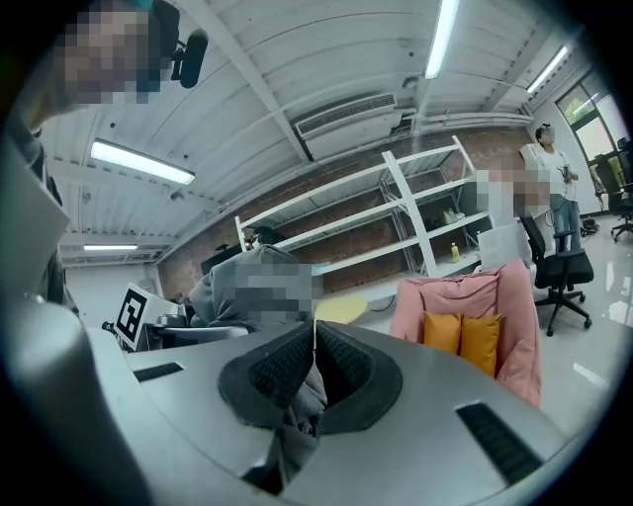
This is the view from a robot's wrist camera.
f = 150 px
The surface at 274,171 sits 2.41 m from the camera.
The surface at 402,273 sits 1.86 m from the camera.
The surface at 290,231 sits 2.31 m from the camera.
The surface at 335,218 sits 2.15 m from the camera.
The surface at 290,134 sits 1.59 m from the camera.
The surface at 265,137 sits 1.69 m from the camera.
